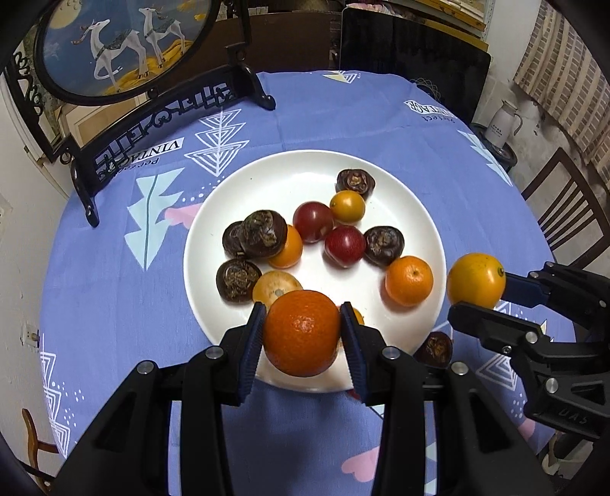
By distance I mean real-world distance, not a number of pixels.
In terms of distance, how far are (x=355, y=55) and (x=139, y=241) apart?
113.9 centimetres

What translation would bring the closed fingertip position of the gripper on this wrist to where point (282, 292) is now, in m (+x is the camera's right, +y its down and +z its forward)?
(-0.015, -0.002, 0.053)

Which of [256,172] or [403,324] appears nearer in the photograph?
[403,324]

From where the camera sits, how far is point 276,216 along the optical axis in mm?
190

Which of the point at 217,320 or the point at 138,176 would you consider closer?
the point at 217,320

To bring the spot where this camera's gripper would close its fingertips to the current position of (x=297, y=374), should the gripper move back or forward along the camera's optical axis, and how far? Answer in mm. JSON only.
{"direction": "back", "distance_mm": 34}

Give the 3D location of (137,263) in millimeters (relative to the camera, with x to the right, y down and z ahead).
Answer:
(-198, 16, 233)

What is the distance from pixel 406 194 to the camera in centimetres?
24.4

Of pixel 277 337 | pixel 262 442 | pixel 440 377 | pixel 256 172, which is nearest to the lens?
pixel 440 377

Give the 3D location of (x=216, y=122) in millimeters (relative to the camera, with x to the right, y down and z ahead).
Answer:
(-157, -237, 366)

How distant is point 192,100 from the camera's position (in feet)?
1.06

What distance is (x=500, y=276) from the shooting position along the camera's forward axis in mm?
88

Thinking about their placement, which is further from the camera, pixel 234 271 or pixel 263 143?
pixel 263 143

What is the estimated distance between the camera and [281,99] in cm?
40.1

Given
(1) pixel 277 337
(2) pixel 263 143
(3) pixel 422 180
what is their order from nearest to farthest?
(1) pixel 277 337 → (3) pixel 422 180 → (2) pixel 263 143

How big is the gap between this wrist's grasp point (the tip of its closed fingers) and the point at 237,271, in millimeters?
88

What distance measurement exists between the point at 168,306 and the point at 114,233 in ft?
0.51

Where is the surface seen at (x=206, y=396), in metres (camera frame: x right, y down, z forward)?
(-0.028, 0.042, 0.055)

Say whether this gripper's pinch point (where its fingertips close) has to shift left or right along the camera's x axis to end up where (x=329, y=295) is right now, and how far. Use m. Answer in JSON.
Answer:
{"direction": "right", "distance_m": 0.026}

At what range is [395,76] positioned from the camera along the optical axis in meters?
0.50

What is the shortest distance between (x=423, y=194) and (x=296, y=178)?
17.4cm

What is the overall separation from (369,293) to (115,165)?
44.0 centimetres

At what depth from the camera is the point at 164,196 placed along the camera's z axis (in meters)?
0.28

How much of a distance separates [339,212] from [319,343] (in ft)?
0.51

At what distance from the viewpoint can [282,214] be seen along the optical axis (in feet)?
0.84

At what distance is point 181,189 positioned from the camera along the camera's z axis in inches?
11.17

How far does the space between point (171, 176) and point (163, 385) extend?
0.32 m
